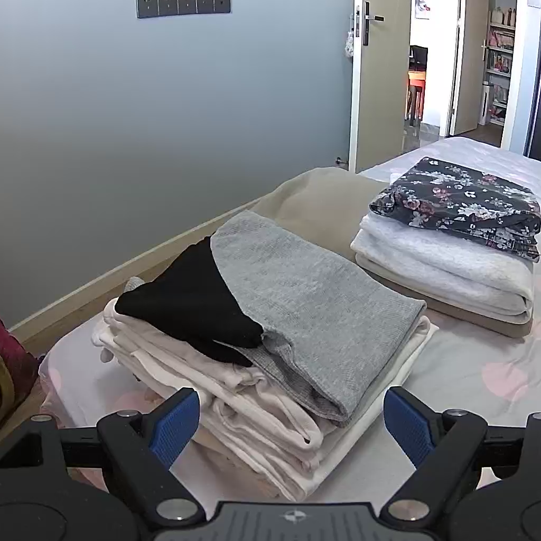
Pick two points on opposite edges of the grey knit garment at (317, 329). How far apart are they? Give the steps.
Real span: about 17.5 cm
Edge pixels: (221, 275), (384, 366)
Span in pixels = sqrt((384 - 221)^2 + (366 - 275)^2) = 187 px
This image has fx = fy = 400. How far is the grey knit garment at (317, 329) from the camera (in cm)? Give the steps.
Distance = focal length * real span / span in pixels = 400 * 17.5 / 187 = 37.4 cm
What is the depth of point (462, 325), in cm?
55.6
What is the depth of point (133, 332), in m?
0.329
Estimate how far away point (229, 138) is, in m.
1.574
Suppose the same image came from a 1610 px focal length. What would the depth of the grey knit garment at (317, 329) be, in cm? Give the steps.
Distance = focal length * real span / span in pixels = 1610 * 17.5 / 187 = 150.7 cm
